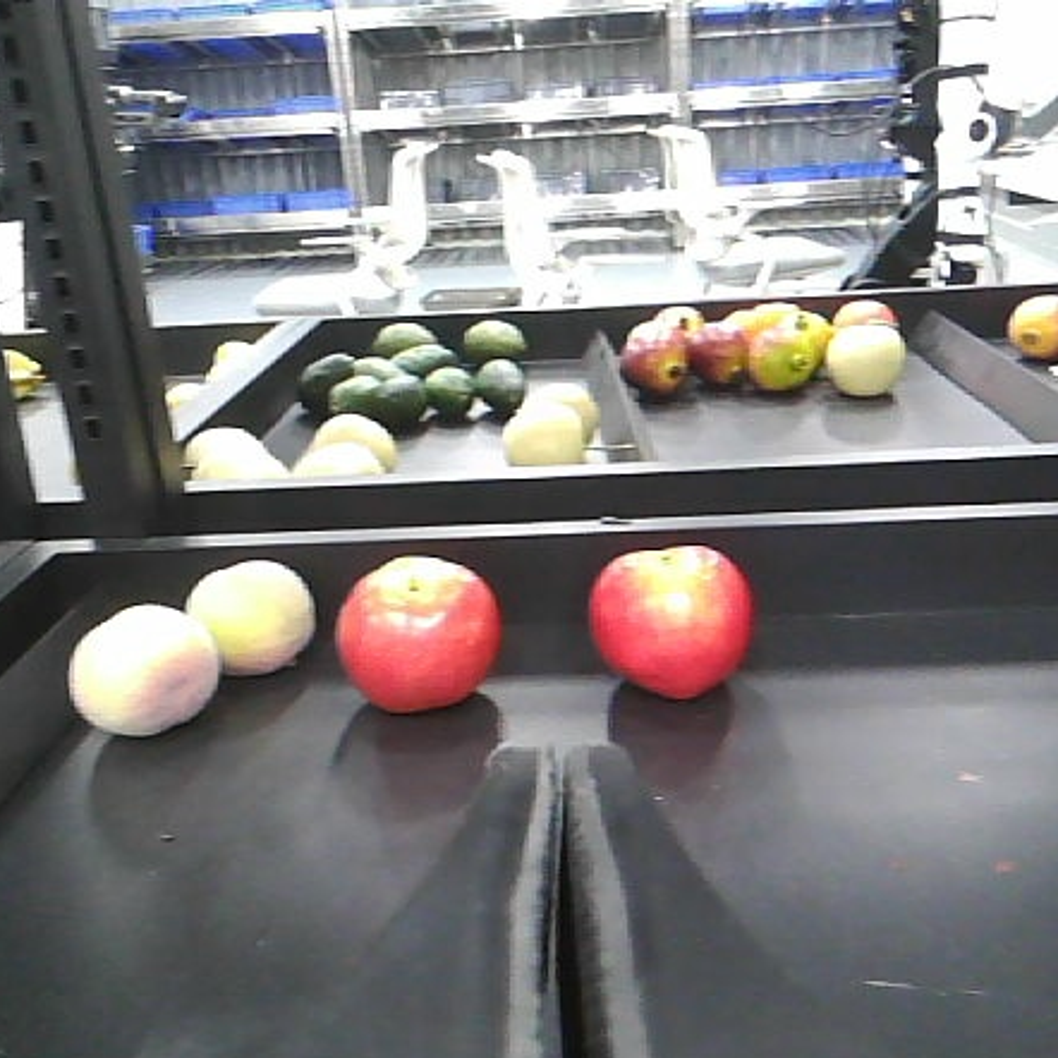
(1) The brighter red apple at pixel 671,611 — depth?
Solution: 69.1 cm
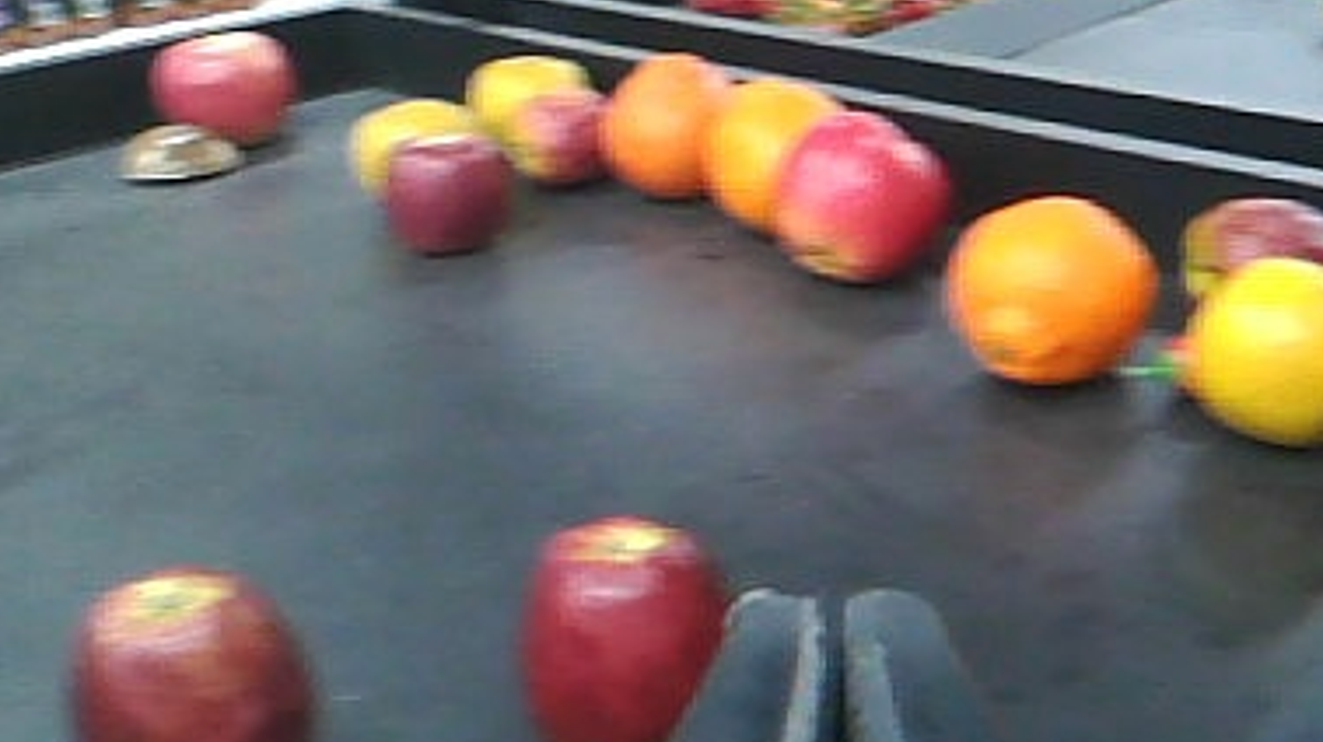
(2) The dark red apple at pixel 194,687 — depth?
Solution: 52.1 cm
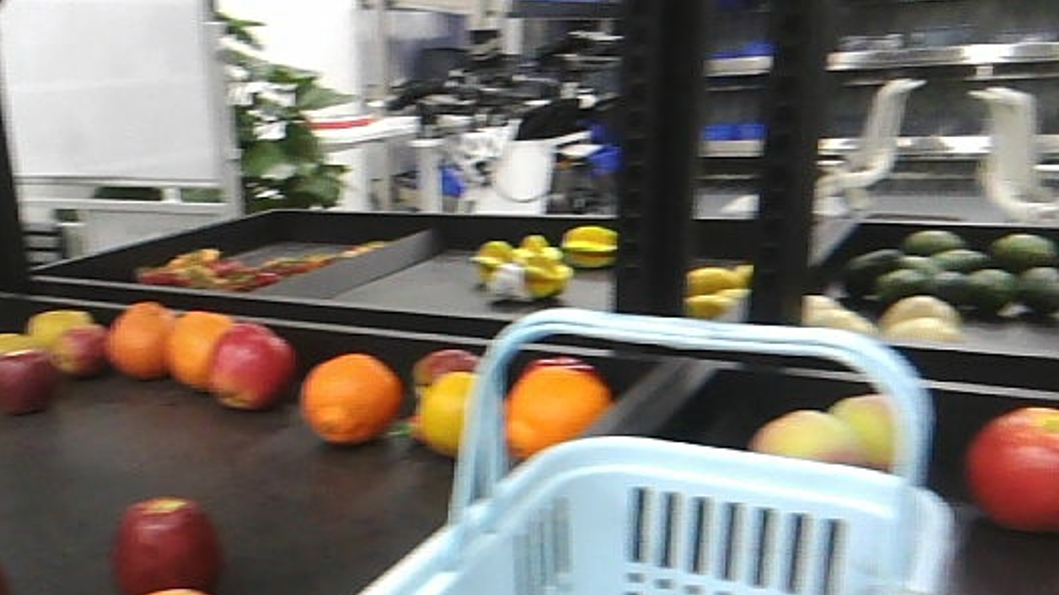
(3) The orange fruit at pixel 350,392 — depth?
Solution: 96.6 cm
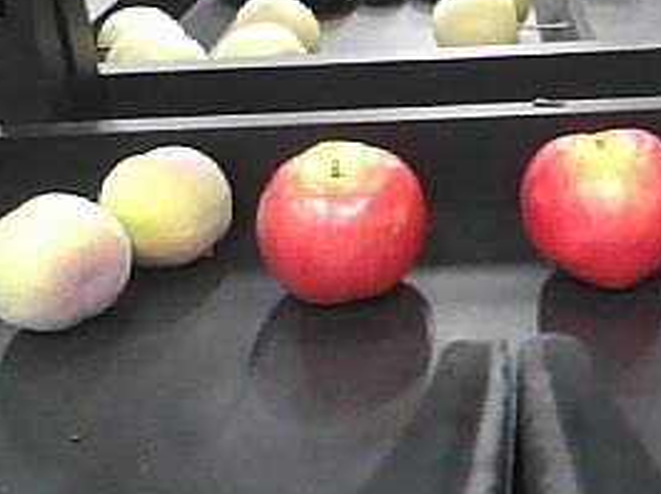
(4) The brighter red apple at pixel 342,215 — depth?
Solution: 68.7 cm
